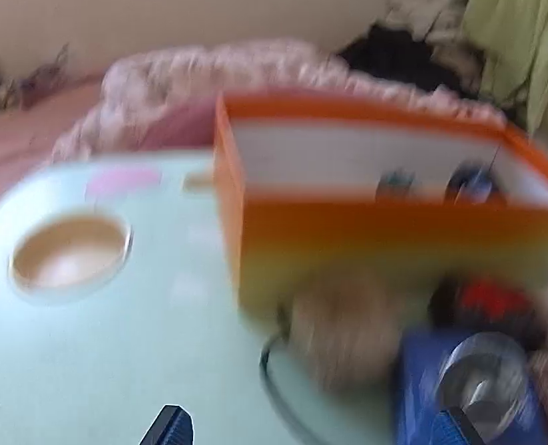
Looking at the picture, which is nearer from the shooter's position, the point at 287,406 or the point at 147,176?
the point at 287,406

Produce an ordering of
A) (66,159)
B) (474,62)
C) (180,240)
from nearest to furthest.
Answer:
(180,240), (66,159), (474,62)

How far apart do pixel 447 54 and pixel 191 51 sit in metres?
0.872

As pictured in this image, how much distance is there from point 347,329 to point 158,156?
0.741 ft

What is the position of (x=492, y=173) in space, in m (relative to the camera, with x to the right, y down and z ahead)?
(0.177, -0.047, 0.303)

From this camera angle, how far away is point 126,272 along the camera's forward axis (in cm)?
20.5

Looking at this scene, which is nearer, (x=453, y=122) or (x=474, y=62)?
(x=453, y=122)

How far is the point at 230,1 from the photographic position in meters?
1.112

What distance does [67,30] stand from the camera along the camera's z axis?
1.026 metres

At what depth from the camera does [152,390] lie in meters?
0.149

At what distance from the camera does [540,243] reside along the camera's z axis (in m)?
0.197

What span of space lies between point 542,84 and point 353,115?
37.95 inches

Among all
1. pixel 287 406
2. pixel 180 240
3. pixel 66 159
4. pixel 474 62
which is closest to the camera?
pixel 287 406

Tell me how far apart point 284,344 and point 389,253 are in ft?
0.206

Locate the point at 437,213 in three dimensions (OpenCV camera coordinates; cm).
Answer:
(6.9, -0.6, 16.6)

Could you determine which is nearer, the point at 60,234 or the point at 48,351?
the point at 48,351

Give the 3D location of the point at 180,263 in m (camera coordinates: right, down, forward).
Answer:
(-0.050, 0.021, 0.214)

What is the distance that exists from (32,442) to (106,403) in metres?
0.037

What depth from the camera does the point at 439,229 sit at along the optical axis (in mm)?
173

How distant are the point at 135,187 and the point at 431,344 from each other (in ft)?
0.711

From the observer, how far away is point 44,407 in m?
0.135

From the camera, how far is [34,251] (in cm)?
22.0

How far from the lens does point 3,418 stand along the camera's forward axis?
12.8 cm
